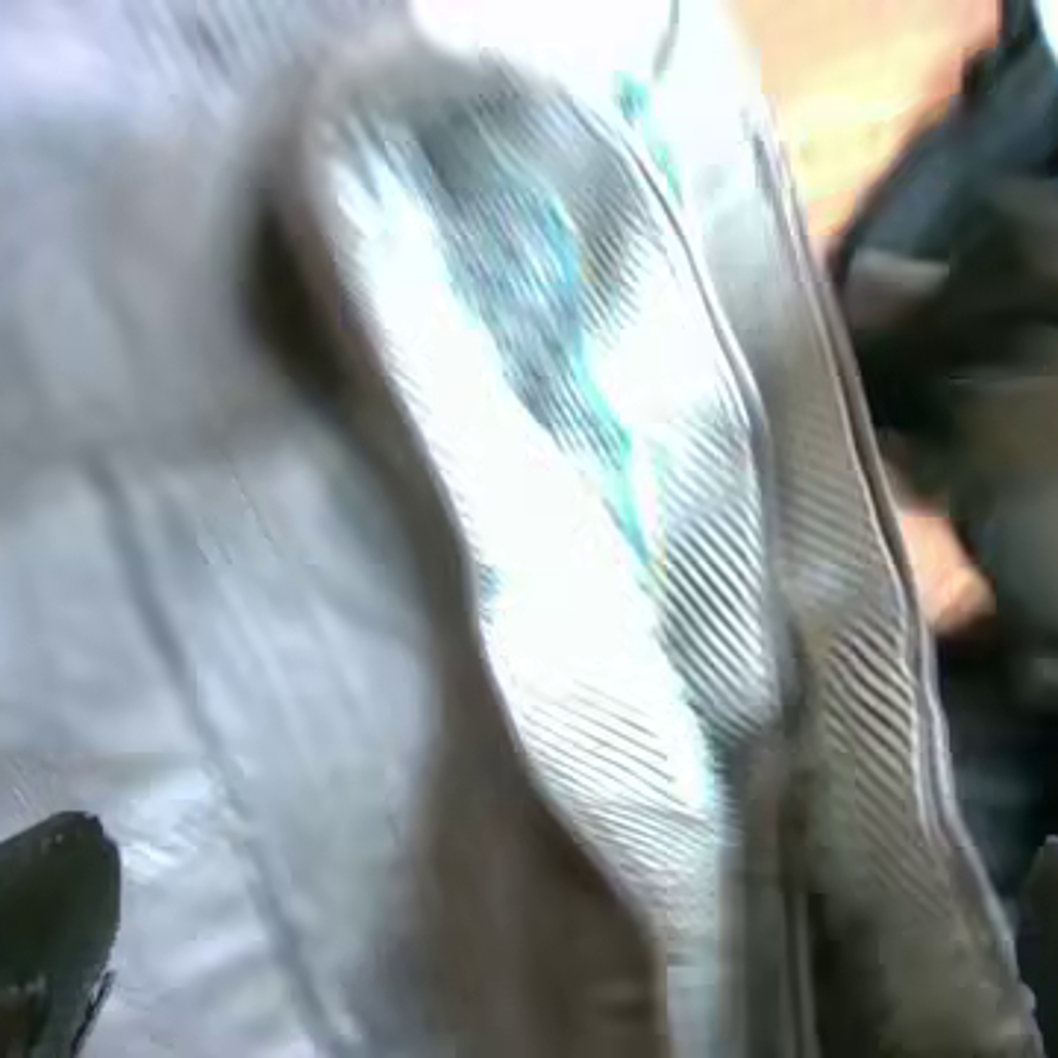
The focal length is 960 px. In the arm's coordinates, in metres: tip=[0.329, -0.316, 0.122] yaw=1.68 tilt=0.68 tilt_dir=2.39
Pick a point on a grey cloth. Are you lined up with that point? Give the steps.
Grey cloth: at (33, 556)
Where the gripper would land if lowered vertically: (258, 666)
Offset right in the image ≈ -0.043 m
Offset up in the image ≈ 0.025 m
Image right, in the arm's axes = (cos(yaw), sin(yaw)) = (cos(1.68), sin(1.68)) = (-0.109, 0.994)
Image up, in the arm's axes = (-sin(yaw), cos(yaw)) = (-0.994, -0.109)
Move = offset right × image right + offset up × image up = -0.043 × (-0.109, 0.994) + 0.025 × (-0.994, -0.109) = (-0.020, -0.045) m
New position = tip + move = (0.329, -0.316) + (-0.020, -0.045) = (0.309, -0.361) m
Distance to move = √((-0.020)² + (-0.045)²) = 0.049 m
Lined up (within 0.02 m)? 0.049 ≥ 0.02, so no
